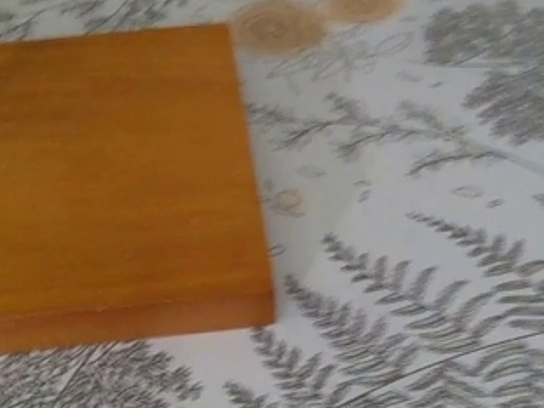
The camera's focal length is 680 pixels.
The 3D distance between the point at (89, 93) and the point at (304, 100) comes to 7.8 centimeters.
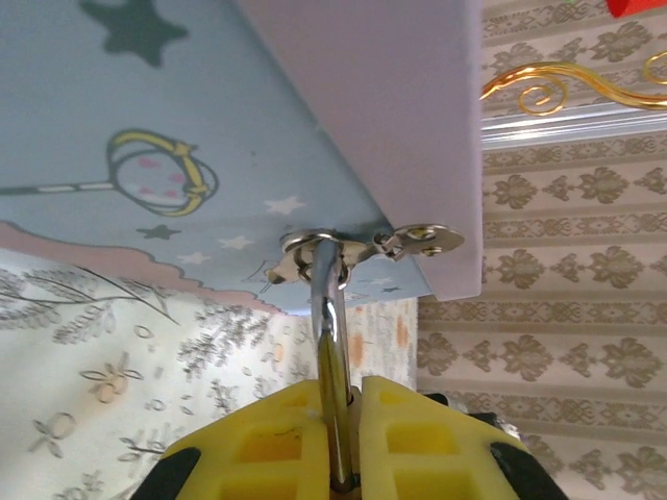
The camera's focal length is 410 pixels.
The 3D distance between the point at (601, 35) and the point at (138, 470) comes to 70.1 centimeters.
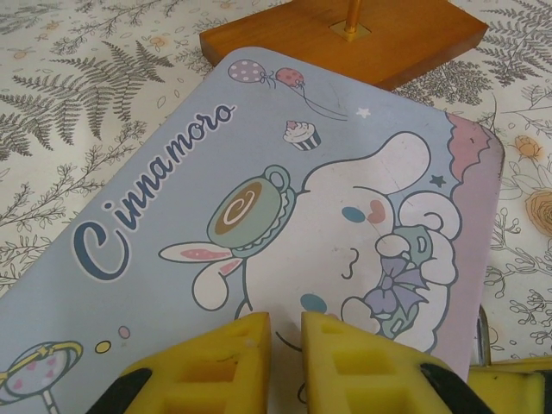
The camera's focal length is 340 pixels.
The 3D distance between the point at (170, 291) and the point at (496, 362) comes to 16.0 centimeters.
